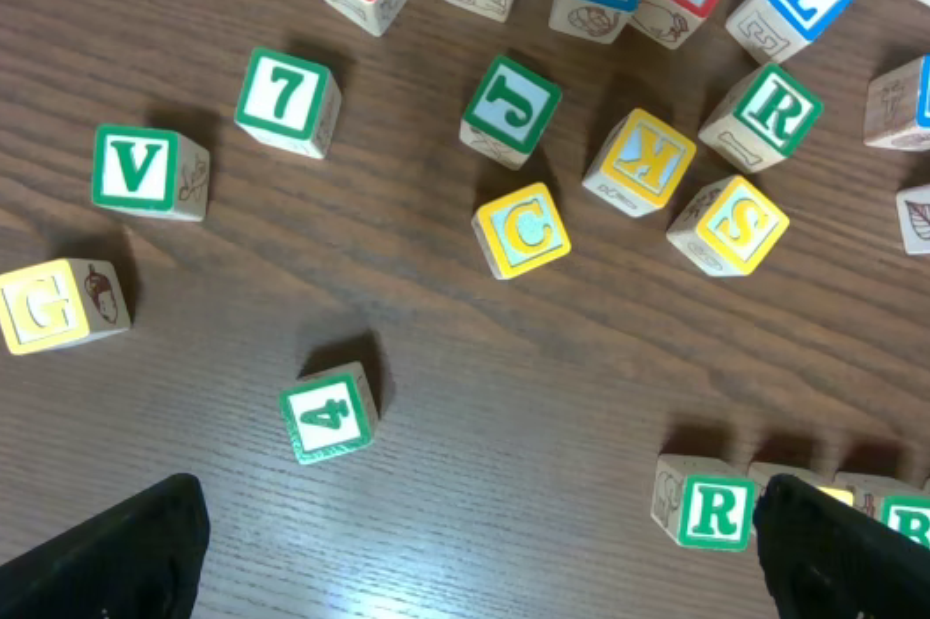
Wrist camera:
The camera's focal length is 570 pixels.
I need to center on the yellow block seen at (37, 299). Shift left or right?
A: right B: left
B: left

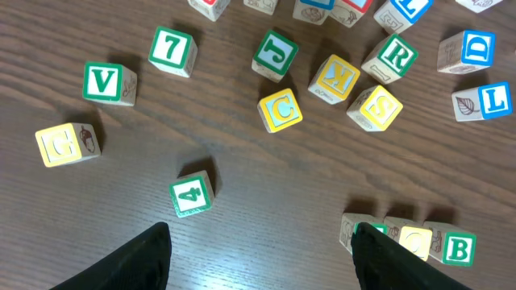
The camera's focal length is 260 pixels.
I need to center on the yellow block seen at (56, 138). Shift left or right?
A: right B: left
B: left

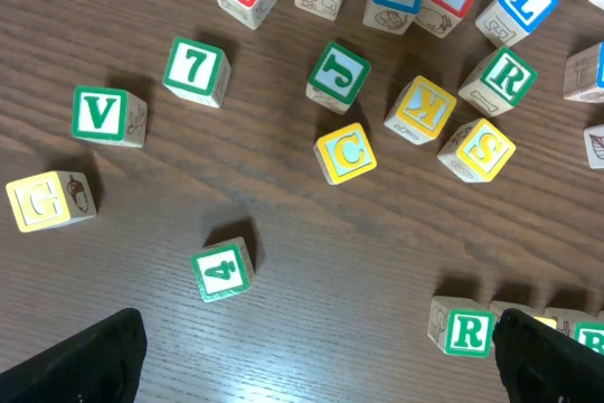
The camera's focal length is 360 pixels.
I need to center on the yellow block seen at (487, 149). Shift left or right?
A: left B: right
B: right

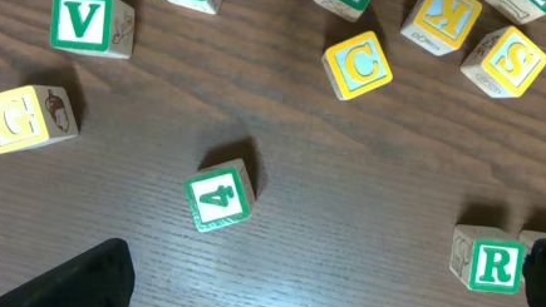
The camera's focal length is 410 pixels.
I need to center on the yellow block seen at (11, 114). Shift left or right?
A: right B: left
B: left

